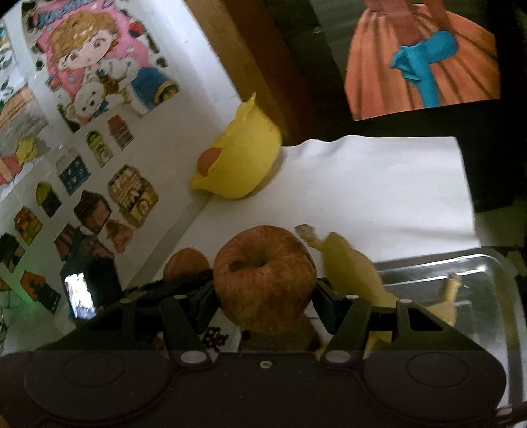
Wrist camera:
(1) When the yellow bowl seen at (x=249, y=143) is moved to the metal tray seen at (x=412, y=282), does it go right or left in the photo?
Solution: Right.
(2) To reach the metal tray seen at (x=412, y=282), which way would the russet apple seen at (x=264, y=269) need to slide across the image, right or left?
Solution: Right.
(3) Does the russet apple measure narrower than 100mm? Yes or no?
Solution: Yes.
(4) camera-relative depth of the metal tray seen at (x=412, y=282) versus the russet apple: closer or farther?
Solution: Farther.
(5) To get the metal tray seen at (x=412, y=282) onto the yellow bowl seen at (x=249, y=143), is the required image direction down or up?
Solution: Up.
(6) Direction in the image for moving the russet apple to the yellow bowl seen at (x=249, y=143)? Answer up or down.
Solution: Up.
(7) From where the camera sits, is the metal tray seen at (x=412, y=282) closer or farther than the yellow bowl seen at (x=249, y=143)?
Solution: Closer.
